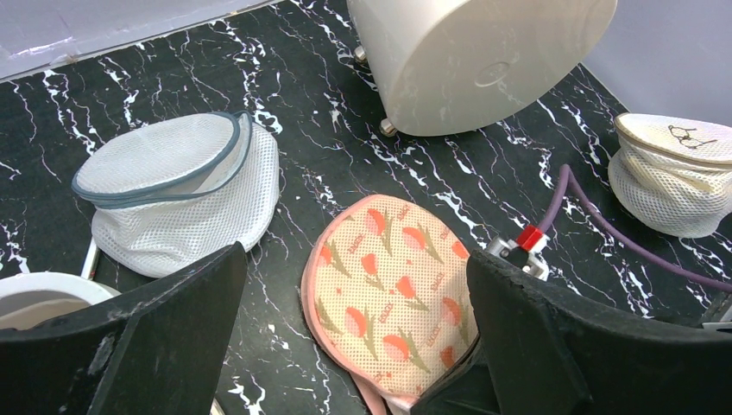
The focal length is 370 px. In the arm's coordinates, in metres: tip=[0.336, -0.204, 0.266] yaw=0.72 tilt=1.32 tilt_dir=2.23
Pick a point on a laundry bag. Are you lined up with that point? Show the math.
Laundry bag: pixel (179, 181)
Going straight down, the gripper lands at: (299, 335)
Error right in the image ≈ -0.118 m
Error up in the image ≈ 0.109 m
Image right, in the arm's axes = (cos(yaw), sin(yaw)) = (cos(0.72), sin(0.72)) = (0.752, 0.659)
Image up, in the arm's axes = (-sin(yaw), cos(yaw)) = (-0.659, 0.752)
Move = error right × image right + error up × image up = -0.118 × (0.752, 0.659) + 0.109 × (-0.659, 0.752) = (-0.161, 0.004) m
New position = tip + move = (0.336, -0.204) + (-0.161, 0.004) = (0.175, -0.200) m
Length of the move = √((-0.161)² + 0.004²) = 0.161 m
Lined up (within 0.02 m)? 0.161 ≥ 0.02, so no
